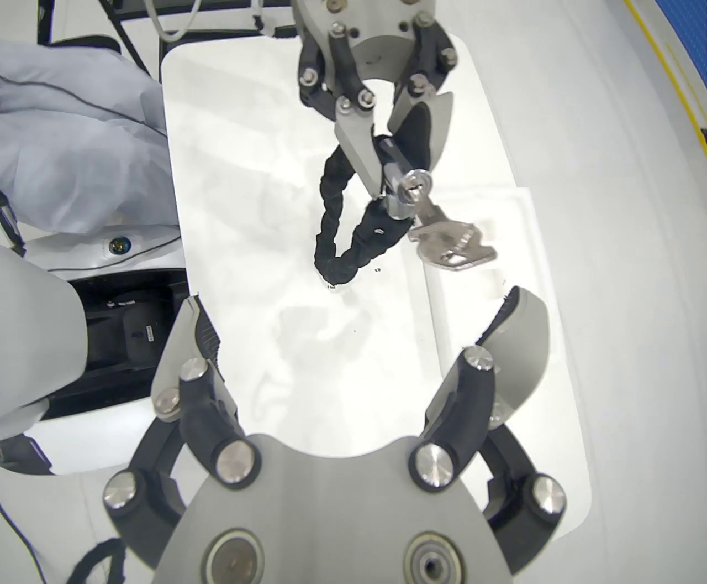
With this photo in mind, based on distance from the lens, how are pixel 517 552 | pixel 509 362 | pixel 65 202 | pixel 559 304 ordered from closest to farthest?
1. pixel 517 552
2. pixel 509 362
3. pixel 65 202
4. pixel 559 304

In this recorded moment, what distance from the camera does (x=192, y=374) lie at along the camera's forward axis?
80 millimetres

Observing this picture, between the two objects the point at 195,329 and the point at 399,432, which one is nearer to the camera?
the point at 195,329

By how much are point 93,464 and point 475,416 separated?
2.860 feet

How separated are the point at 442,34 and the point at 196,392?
0.649 ft

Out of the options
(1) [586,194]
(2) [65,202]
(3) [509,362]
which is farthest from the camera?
(1) [586,194]

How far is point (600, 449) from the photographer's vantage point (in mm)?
1085

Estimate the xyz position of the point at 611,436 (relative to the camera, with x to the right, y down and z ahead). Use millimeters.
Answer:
(1250, 715, 1102)

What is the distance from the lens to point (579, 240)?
124.7 cm

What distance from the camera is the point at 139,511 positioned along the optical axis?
58 millimetres

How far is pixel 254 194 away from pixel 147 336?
52.9cm

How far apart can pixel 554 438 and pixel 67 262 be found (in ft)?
3.525

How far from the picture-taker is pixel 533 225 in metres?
0.445

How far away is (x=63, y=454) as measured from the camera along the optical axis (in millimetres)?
544

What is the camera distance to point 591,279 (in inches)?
47.93

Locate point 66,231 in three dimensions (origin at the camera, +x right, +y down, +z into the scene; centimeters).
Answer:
(-56.4, -10.2, 50.6)

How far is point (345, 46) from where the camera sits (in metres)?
0.124

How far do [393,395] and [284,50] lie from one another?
0.640 meters

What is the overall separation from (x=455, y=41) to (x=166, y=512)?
788 millimetres

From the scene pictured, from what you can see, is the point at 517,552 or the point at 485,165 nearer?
the point at 517,552

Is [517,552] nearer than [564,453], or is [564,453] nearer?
[517,552]

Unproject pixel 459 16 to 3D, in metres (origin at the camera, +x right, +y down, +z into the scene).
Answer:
(0.681, -1.557, 1.421)

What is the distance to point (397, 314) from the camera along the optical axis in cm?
43.2
